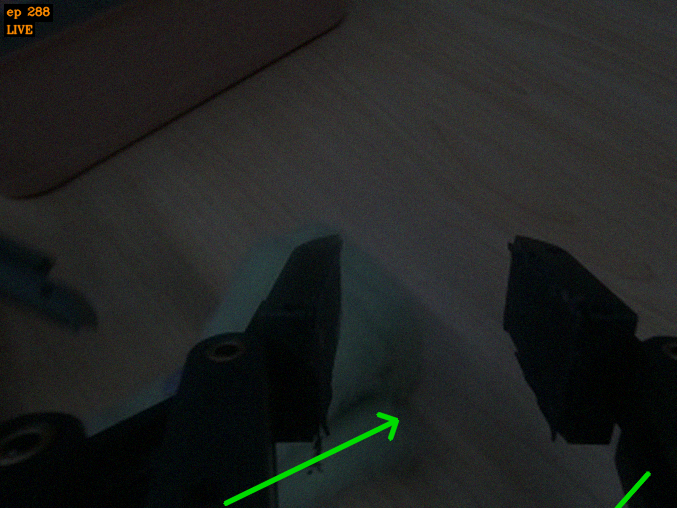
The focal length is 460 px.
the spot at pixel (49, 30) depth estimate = 20.5cm
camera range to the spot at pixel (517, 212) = 22.1cm
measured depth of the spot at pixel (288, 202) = 24.0cm
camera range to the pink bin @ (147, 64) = 24.6cm
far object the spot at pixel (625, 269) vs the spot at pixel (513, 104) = The spot at pixel (513, 104)
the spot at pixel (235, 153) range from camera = 26.3cm
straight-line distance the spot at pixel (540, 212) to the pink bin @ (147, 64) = 21.5cm
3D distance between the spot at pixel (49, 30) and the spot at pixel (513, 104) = 23.1cm
